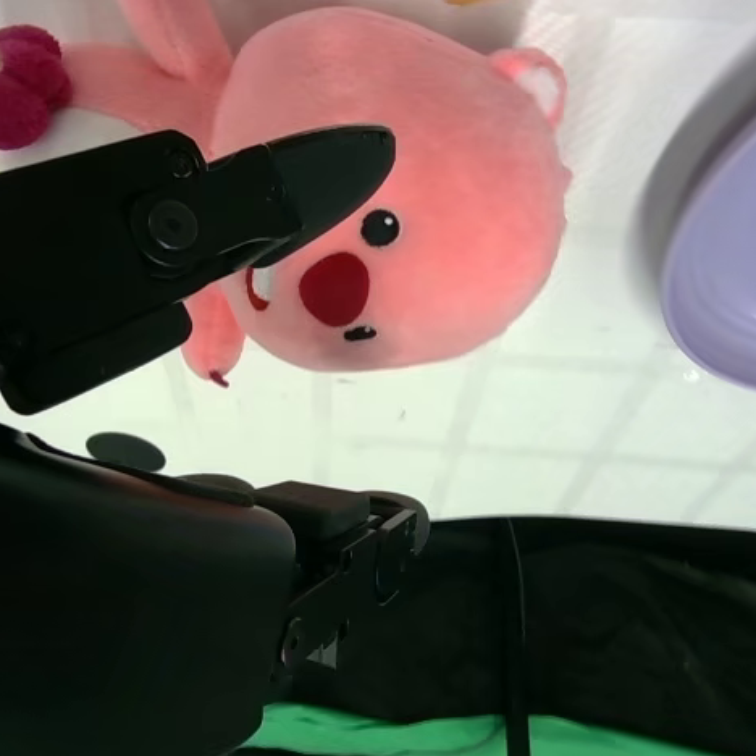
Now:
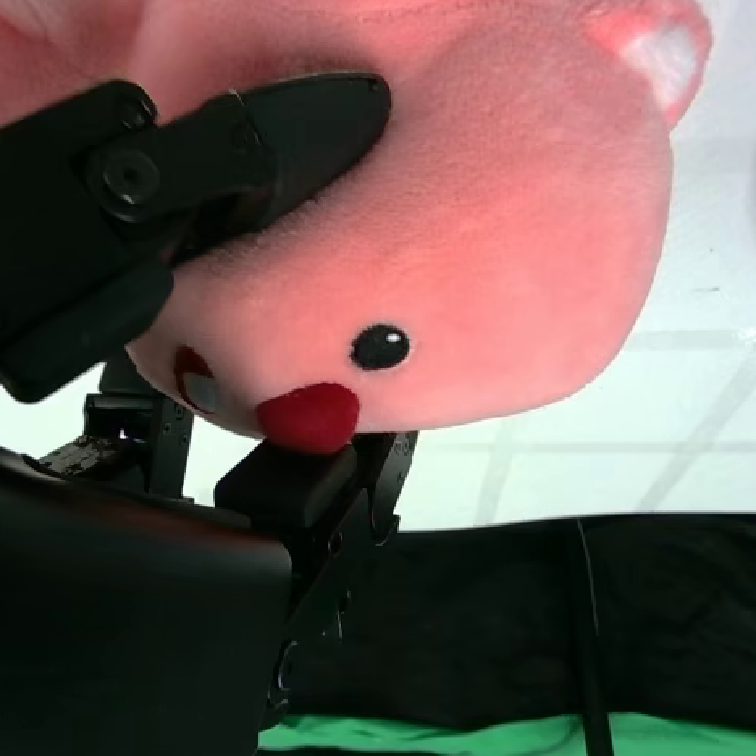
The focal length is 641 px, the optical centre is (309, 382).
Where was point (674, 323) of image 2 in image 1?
[578, 352]
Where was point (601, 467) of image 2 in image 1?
[527, 470]
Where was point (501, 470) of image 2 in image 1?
[449, 467]
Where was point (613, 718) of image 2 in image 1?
[532, 719]
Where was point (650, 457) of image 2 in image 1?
[564, 464]
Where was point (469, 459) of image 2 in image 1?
[424, 455]
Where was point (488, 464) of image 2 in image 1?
[439, 460]
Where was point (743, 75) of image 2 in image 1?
[614, 187]
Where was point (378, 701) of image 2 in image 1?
[324, 695]
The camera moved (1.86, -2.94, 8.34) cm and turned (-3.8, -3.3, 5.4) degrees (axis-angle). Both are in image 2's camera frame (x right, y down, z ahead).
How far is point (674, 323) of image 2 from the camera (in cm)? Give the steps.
In image 1: (578, 352)
Lens distortion: small
With the camera's turn undone = (578, 352) rotated by (3.8, 3.3, -5.4) degrees = (618, 280)
Disparity in x = 618 − 674 = -56 px
Pixels from centre = 618 − 309 = 309 px
Depth = (focal length × move right − pixels from centre × move ahead) ÷ disparity = (641 × 1.86 − 309 × 8.34) ÷ (-56) = (1192.26 − 2577.06) ÷ (-56) = -1384.8 ÷ (-56) = 24.7 cm
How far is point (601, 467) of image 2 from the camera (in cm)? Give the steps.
In image 1: (527, 470)
Lens distortion: small
With the camera's turn undone = (527, 470) rotated by (3.8, 3.3, -5.4) degrees = (573, 406)
Disparity in y = 406 − 467 = -61 px
Pixels from centre = 406 − 382 = 24 px
Depth = (focal length × move down − pixels from centre × move ahead) ÷ disparity = (641 × (-2.94) − 24 × 8.34) ÷ (-61) = (-1884.54 − 200.16) ÷ (-61) = -2084.7 ÷ (-61) = 34.2 cm
